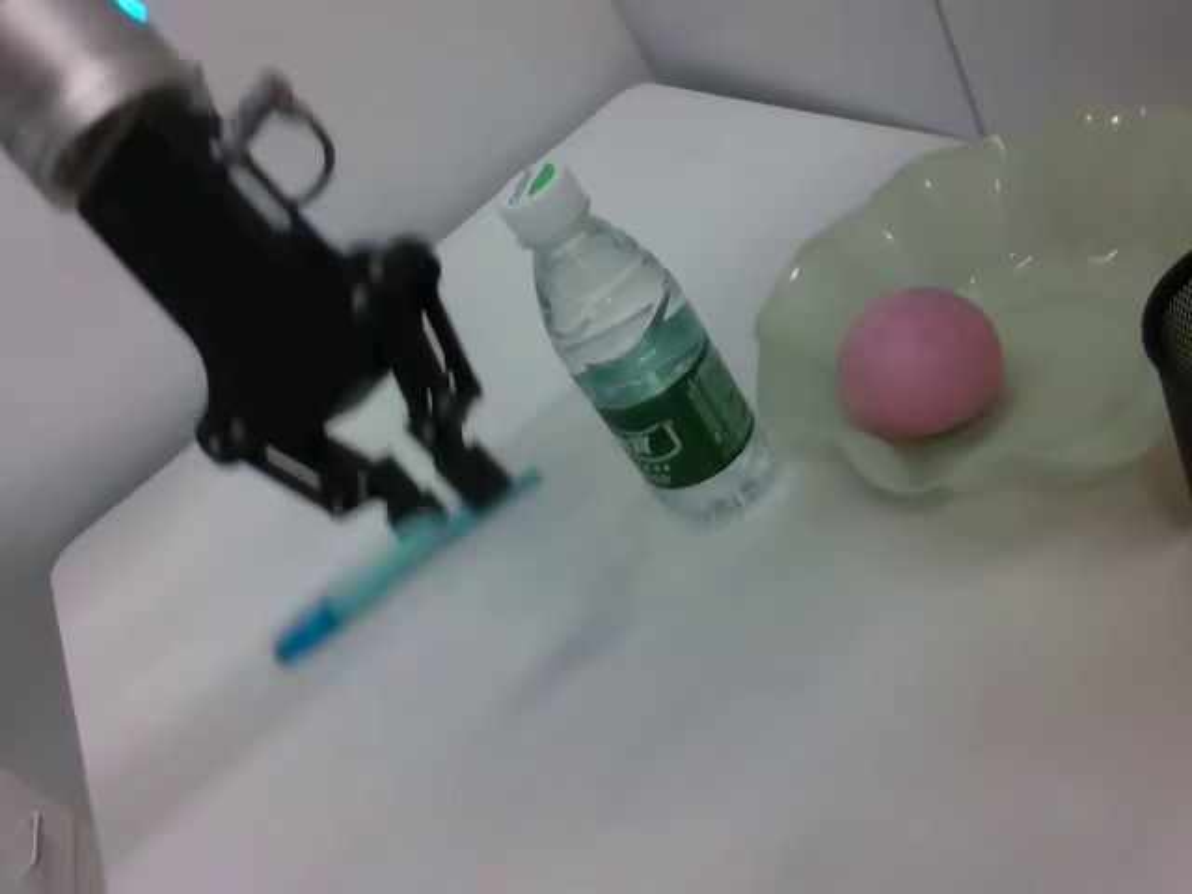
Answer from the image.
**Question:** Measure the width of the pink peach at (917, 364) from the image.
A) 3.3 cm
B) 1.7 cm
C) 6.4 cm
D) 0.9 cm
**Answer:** C

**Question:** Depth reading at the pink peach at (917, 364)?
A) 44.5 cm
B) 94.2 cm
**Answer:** A

